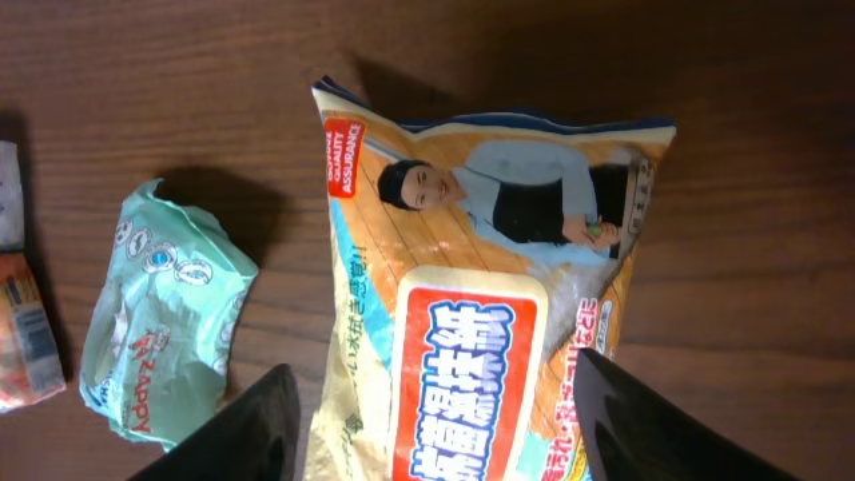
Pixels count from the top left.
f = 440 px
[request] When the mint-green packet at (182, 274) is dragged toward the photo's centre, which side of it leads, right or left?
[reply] right
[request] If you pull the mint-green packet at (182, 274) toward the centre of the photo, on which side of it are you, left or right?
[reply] right
